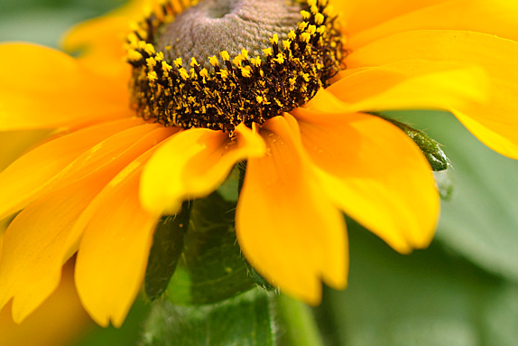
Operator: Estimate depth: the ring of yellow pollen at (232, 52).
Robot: Around 0.128 m.
